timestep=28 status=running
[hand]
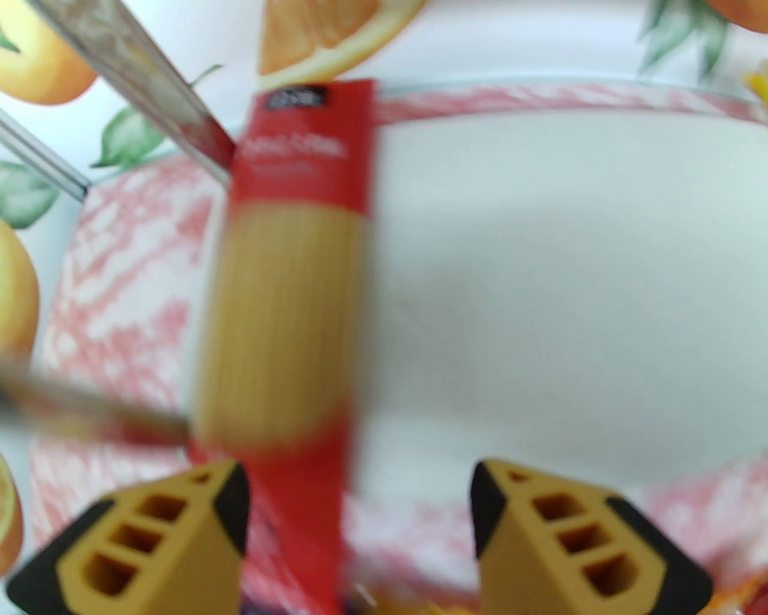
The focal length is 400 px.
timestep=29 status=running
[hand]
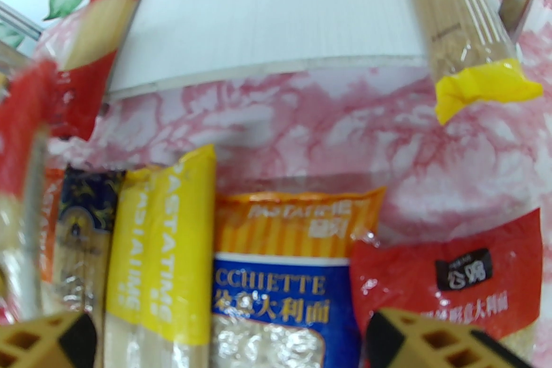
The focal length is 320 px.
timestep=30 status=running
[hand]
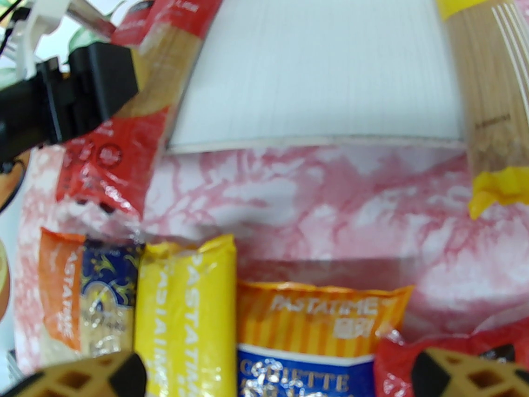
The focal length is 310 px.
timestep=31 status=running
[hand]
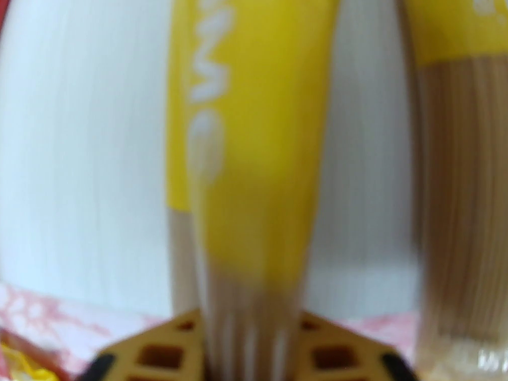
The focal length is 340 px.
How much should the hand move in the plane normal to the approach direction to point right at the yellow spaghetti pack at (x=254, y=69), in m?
Left by 0.001 m and up by 0.072 m.
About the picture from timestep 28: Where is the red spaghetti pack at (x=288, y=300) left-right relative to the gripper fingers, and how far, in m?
Left by 0.031 m.
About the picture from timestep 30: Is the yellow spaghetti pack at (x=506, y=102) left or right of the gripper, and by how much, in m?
Right by 0.128 m.
